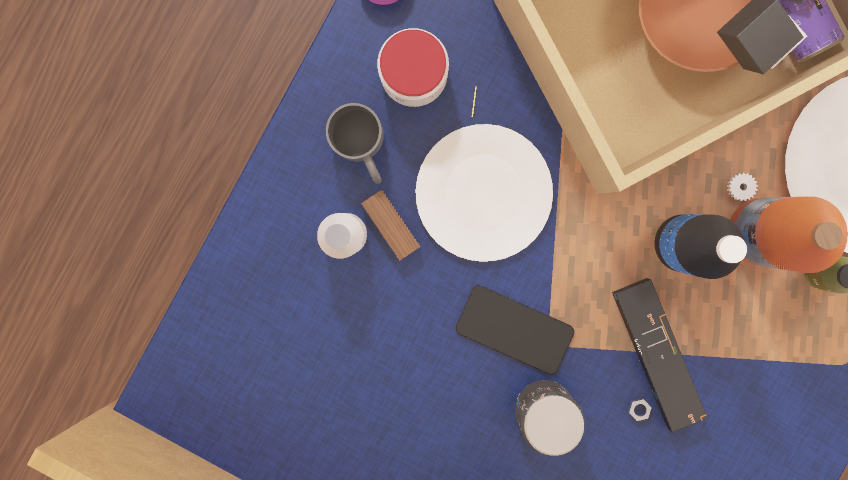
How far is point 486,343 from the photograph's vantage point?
1.846m

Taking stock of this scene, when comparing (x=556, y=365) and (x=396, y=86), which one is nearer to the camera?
(x=396, y=86)

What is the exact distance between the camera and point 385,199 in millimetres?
1816

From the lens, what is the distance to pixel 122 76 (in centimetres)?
265.9

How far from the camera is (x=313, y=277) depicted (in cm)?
185.4

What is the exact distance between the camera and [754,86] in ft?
6.050

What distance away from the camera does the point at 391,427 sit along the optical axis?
73.14 inches

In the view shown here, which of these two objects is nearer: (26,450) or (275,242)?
(275,242)

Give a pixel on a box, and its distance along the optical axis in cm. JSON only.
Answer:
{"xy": [760, 35], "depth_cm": 165.8}

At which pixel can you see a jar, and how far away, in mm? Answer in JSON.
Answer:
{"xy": [413, 67], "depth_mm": 1711}

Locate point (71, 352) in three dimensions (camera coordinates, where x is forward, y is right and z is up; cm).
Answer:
(266.9, -66.4, -21.2)

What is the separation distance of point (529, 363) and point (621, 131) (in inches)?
12.80

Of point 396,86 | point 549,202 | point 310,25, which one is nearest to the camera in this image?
point 396,86

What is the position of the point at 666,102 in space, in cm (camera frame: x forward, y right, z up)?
(184.5, 31.6, 17.9)

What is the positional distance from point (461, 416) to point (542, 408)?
179 mm

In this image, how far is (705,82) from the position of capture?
1.844 meters

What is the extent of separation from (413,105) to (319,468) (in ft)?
1.608

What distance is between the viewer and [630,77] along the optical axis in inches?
72.60

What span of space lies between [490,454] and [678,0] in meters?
0.638
